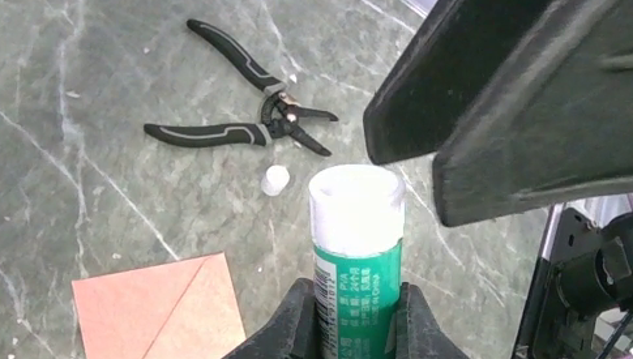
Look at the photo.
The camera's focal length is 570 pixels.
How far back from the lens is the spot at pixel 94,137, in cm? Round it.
47 cm
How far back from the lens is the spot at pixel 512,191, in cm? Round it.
9 cm
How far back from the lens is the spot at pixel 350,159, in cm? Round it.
55 cm
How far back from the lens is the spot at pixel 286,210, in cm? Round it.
50 cm
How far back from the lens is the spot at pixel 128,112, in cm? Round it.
49 cm
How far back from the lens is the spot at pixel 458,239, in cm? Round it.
56 cm
